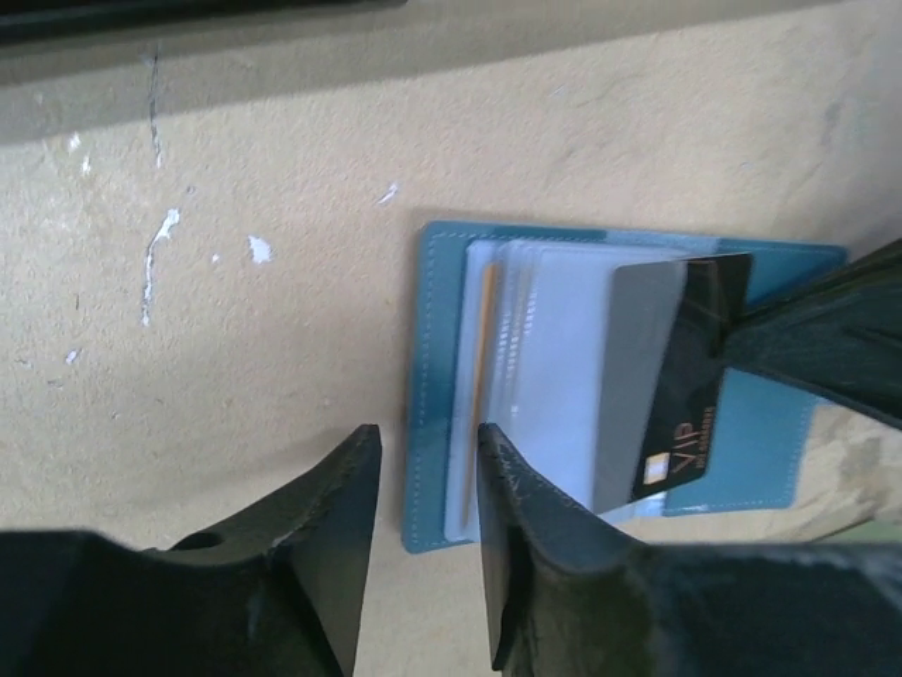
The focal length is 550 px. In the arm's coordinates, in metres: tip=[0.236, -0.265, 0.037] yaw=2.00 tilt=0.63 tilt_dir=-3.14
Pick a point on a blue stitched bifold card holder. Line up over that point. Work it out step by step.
Blue stitched bifold card holder: at (439, 353)
Where the gripper would land: (415, 415)
Offset right in the image ~ 0.007 m
Offset up in the image ~ 0.019 m
Image right, in the arm's axes = (cos(yaw), sin(yaw)) = (cos(2.00), sin(2.00)) = (-0.416, 0.909)
Image up, in the arm's axes = (-sin(yaw), cos(yaw)) = (-0.909, -0.416)
Move = offset right * image right + offset up * image up = 0.007 * (-0.416, 0.909) + 0.019 * (-0.909, -0.416) = (-0.020, -0.002) m
Goal = tip + move = (0.236, -0.265) + (-0.020, -0.002) = (0.216, -0.267) m
Length of the move = sqrt((-0.020)**2 + (-0.002)**2) = 0.02010 m
Already lined up (within 0.02 m)? 0.02010 >= 0.02, so no
